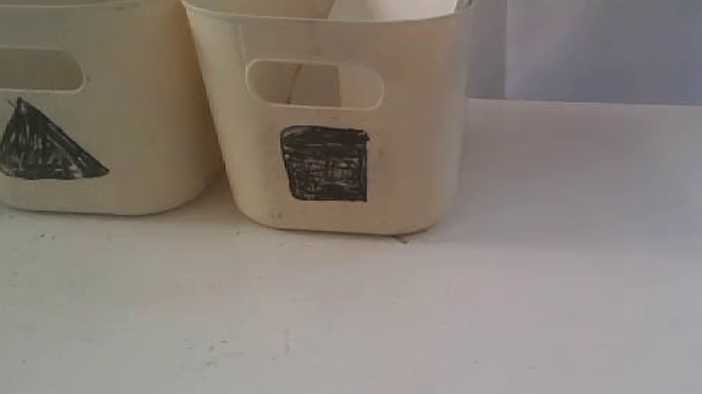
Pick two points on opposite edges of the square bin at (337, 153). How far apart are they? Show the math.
Physical size ≈ 15.8 cm
Edge pixels: (213, 114), (464, 114)
Size in pixels = 464 - 213 = 251 px
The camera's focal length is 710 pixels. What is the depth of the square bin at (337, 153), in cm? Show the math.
Depth = focal length * physical size / size in pixels = 710 * 15.8 / 251 = 44.7 cm
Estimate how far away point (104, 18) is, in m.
0.414
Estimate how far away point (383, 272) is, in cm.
44.9
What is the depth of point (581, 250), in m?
0.464
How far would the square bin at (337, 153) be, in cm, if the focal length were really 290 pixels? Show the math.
Depth = focal length * physical size / size in pixels = 290 * 15.8 / 251 = 18.3 cm
